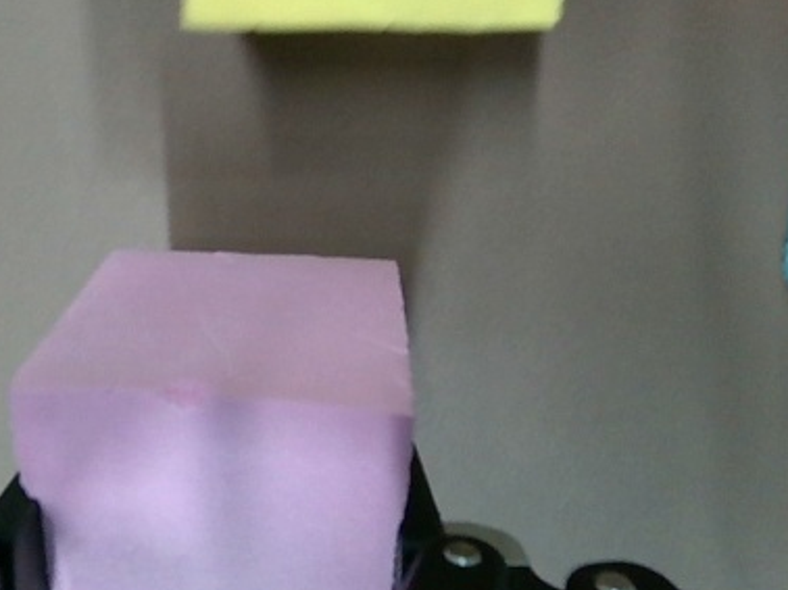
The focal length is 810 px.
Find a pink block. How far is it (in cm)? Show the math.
Location: (213, 411)
Opposite edges: (21, 470), (407, 470)
Span in pixels = 407 - 21 = 386 px
Real span ~ 5.9 cm
Distance = focal length * real span / span in pixels = 810 * 5.9 / 386 = 12.4 cm
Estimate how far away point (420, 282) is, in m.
0.212
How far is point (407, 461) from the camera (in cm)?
11.9
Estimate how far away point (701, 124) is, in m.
0.194
